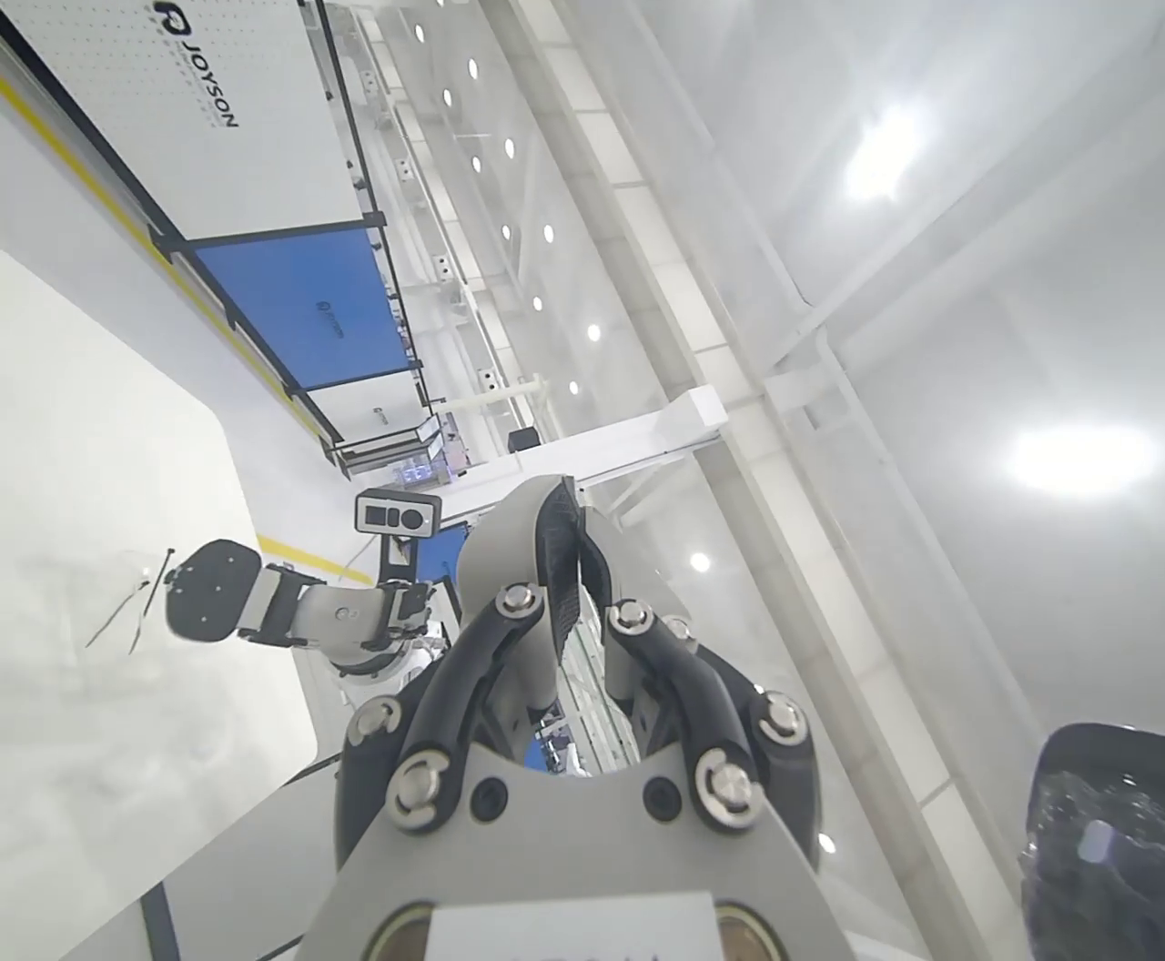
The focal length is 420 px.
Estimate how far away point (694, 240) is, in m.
2.979
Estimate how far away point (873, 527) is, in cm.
247.8
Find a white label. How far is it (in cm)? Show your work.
Pixel: (644, 925)
Edges: (430, 926), (715, 926)
Apparent span = 715 − 430 = 285 px
Actual span ≈ 3.2 cm
Distance from the camera = focal length × actual span ÷ apparent span = 420 × 3.2 ÷ 285 = 4.7 cm
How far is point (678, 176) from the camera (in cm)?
292.7
